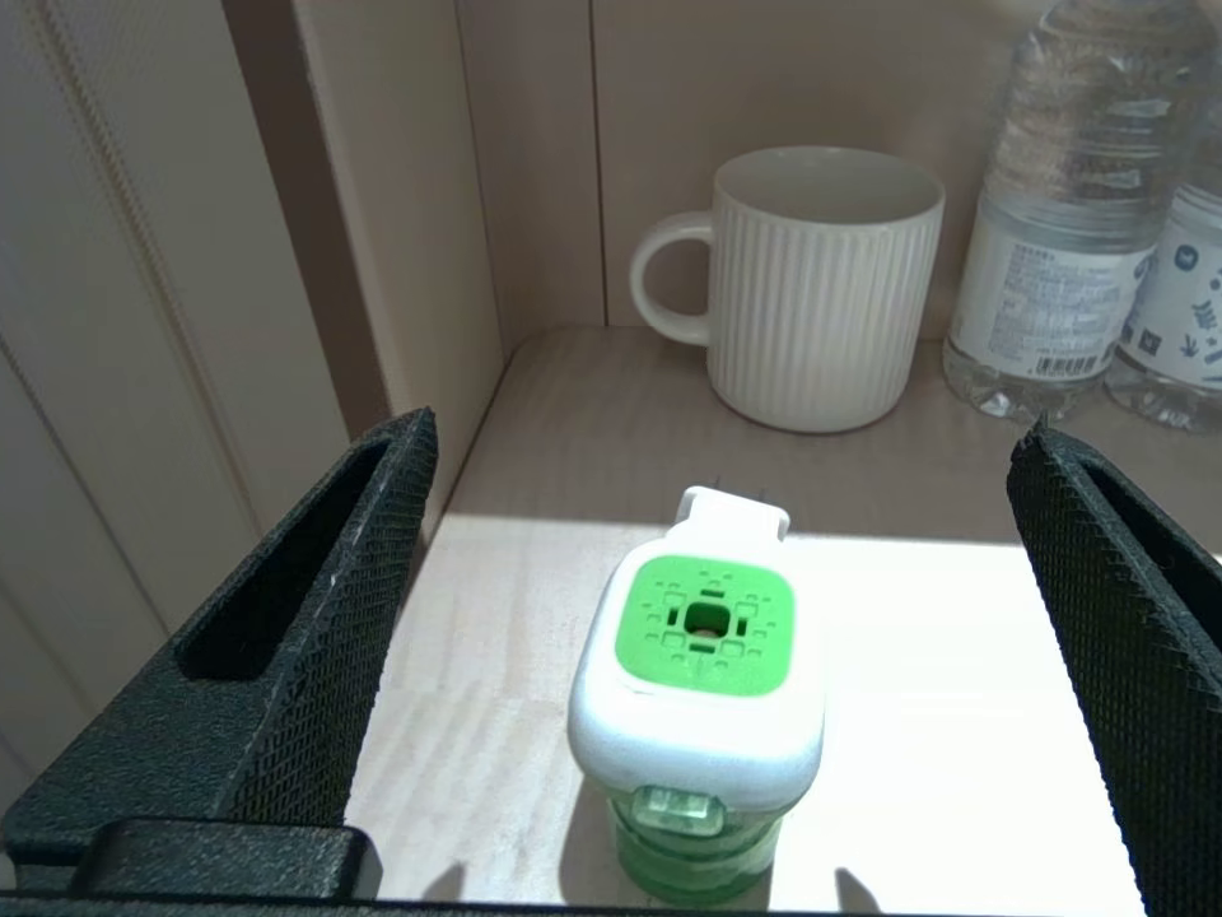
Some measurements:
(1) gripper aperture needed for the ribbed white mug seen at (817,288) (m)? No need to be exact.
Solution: 0.12 meters
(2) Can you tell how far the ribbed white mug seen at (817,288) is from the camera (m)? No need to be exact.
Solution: 0.32 meters
